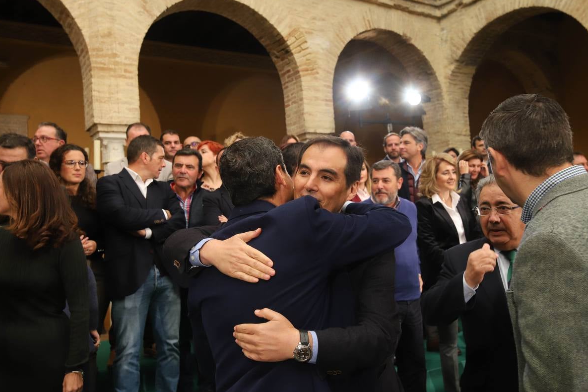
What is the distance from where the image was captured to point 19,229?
2.23m

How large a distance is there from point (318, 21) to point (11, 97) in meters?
6.20

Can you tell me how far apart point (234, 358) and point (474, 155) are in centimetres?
432

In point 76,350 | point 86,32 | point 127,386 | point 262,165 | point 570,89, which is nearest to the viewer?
point 262,165

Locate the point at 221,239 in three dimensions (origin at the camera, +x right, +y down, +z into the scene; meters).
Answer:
(-0.23, 0.14, 1.53)

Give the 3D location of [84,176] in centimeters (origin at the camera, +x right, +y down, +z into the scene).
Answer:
(-157, -14, 363)

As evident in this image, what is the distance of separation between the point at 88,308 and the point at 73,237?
35 centimetres

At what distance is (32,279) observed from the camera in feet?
7.31

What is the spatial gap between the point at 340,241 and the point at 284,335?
30cm

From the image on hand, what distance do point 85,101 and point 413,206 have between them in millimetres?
5134

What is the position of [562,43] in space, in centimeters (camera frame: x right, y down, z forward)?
(722, -409, 1290)

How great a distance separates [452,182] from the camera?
3.94 metres

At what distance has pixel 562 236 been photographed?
1.04 meters

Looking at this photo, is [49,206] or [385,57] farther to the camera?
[385,57]

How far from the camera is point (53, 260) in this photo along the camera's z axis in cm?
229

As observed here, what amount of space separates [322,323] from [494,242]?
0.98 m

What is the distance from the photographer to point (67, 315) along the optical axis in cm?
242

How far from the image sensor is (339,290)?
1492 mm

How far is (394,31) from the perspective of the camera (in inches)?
371

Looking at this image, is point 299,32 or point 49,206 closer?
point 49,206

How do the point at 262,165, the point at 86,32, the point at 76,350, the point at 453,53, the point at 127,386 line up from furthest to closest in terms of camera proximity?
the point at 453,53, the point at 86,32, the point at 127,386, the point at 76,350, the point at 262,165

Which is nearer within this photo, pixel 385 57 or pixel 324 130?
pixel 324 130

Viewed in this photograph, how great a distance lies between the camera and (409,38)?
31.4ft
